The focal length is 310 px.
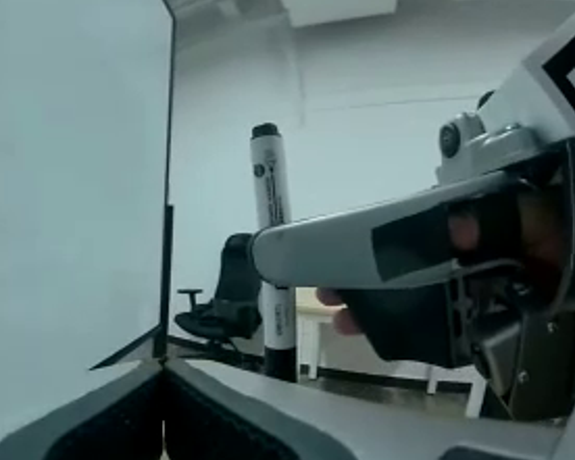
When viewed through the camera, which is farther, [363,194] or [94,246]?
[363,194]

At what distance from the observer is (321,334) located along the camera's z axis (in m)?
2.691

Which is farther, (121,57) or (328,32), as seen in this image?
(328,32)

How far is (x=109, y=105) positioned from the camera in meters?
0.455

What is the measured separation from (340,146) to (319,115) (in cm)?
31.9

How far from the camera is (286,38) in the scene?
272.7cm

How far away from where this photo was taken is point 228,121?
279.1cm

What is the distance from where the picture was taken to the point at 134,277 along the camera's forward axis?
1.946 ft

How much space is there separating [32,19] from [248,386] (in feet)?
1.443

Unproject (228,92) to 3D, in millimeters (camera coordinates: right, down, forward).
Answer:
(-488, -1287, 2790)

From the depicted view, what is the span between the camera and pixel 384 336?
0.444ft

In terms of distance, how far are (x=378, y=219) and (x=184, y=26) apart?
3354 mm

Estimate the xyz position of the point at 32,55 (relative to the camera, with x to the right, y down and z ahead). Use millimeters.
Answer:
(-284, -215, 254)

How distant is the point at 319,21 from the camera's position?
2547 mm

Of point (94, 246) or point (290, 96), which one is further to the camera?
point (290, 96)

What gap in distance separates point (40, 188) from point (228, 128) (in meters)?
2.655

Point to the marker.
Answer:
(267,223)

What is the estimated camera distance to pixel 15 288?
0.259 metres
